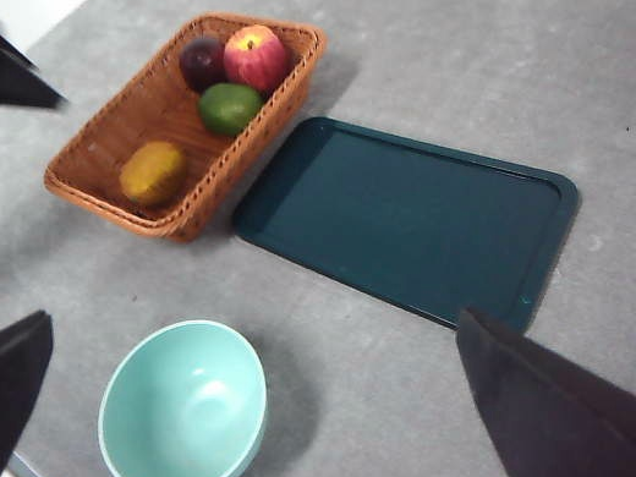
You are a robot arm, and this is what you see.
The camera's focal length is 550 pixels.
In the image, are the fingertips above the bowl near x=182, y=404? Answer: Yes.
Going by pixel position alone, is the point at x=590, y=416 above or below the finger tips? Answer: Below.
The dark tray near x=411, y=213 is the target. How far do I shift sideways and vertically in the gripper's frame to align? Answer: Right by 13.6cm, then down by 11.7cm.
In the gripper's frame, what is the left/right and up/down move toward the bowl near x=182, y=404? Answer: Left by 5.6cm, then down by 23.3cm.
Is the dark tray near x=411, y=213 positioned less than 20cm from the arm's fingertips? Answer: No.
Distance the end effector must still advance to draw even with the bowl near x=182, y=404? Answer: Approximately 23.4cm.
